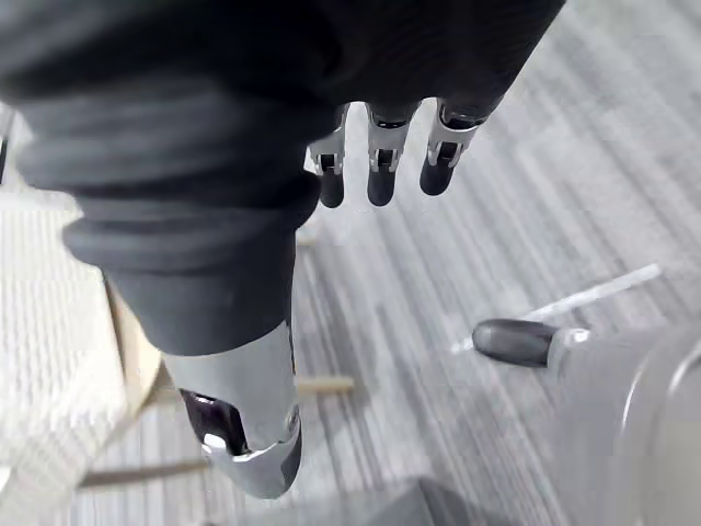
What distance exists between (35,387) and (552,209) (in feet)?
2.450

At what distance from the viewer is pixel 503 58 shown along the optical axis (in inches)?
2.99

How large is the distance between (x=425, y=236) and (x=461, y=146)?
55.3 cm

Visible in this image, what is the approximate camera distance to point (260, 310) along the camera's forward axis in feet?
0.229

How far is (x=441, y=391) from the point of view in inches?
23.30

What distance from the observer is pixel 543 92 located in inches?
24.09

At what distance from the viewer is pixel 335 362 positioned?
72.6 centimetres

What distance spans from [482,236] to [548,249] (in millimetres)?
108

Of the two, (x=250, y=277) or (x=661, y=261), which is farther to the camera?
(x=661, y=261)

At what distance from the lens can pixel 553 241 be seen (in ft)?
1.809

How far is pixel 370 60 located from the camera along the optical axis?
64 mm

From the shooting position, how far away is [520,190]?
59.6 centimetres

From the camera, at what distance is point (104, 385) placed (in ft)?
1.172

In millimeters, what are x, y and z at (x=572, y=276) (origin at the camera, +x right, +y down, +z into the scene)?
(365, 0, 526)

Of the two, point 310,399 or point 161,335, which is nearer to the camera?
point 161,335

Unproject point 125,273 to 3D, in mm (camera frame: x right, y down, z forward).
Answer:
(-40, -1, 61)

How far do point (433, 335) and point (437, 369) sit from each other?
6.2 cm

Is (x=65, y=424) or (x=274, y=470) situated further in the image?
(x=65, y=424)

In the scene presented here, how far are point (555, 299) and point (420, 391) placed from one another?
27.7cm

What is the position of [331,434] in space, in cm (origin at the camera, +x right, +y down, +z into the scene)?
(-2.2, 32.8, 68.8)

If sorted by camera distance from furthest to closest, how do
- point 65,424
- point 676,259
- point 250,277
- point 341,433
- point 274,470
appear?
point 341,433 → point 676,259 → point 65,424 → point 274,470 → point 250,277

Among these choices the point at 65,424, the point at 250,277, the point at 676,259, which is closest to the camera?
the point at 250,277
